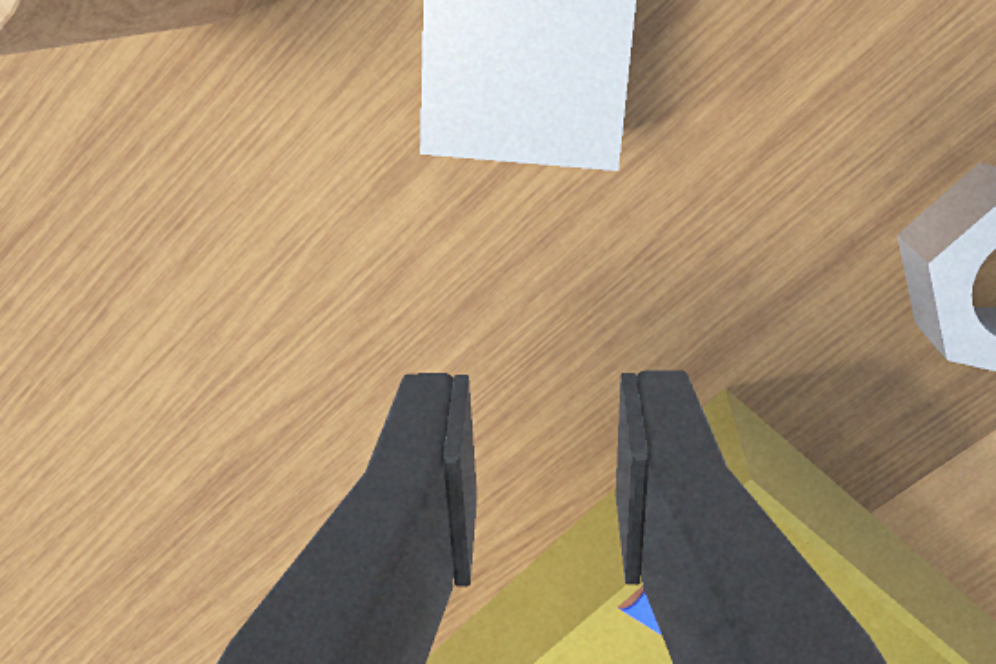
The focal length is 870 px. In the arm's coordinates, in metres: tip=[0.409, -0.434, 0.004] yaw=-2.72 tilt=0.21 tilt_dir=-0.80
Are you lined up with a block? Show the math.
Block: at (526, 55)
Spot straight below the gripper: (570, 239)
Gap right in the picture ≈ -0.006 m
Gap up in the picture ≈ 0.044 m
Picture right, in the arm's axes = (cos(yaw), sin(yaw)) = (cos(-2.72), sin(-2.72)) = (-0.912, -0.409)
Picture up, in the arm's axes = (-sin(yaw), cos(yaw)) = (0.409, -0.912)
Move = gap right × picture right + gap up × picture up = -0.006 × (-0.912, -0.409) + 0.044 × (0.409, -0.912) = (0.023, -0.038) m
Target = tip + move = (0.409, -0.434) + (0.023, -0.038) = (0.432, -0.472) m
Length of the move = √(0.023² + (-0.038)²) = 0.044 m
Lined up (within 0.02 m)? 0.044 ≥ 0.02, so no
